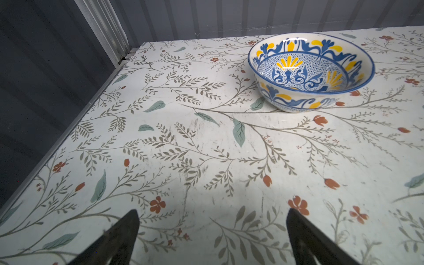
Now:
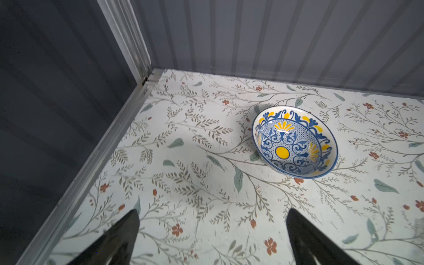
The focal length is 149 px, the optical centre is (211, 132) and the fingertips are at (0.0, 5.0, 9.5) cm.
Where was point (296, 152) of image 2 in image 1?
[310, 90]
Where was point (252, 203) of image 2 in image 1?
[261, 156]
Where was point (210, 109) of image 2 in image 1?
[196, 68]
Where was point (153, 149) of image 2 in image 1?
[127, 116]
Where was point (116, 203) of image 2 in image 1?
[73, 183]
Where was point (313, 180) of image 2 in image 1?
[339, 118]
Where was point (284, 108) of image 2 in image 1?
[286, 37]
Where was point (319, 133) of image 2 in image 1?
[338, 54]
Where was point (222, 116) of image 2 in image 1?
[212, 72]
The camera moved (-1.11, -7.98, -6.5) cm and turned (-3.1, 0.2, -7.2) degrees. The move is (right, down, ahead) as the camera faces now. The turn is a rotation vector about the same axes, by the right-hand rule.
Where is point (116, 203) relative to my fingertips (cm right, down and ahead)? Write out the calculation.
In image 1: (73, 183)
Lens distortion: small
Without the rotation = (73, 183) rotated by (3.1, -0.2, 7.2) degrees = (69, 157)
Disparity in x = 69 - 116 = -47 px
Pixels from centre = 69 - 211 = -142 px
Depth = (focal length * move right - pixels from centre * move ahead) / disparity = (149 * (-1.11) - (-142) * (-6.5)) / (-47) = (-165.39 - 923) / (-47) = -1088.39 / (-47) = 23.2 cm
Right of the camera: about -14.9 cm
Down from the camera: about 10.5 cm
Offset = (right, down, depth) - fingertips = (-14.9, 10.5, 23.2) - (0.0, 5.0, 9.5) = (-14.9, 5.5, 13.7) cm
Would the fingertips close on that exact spot? no
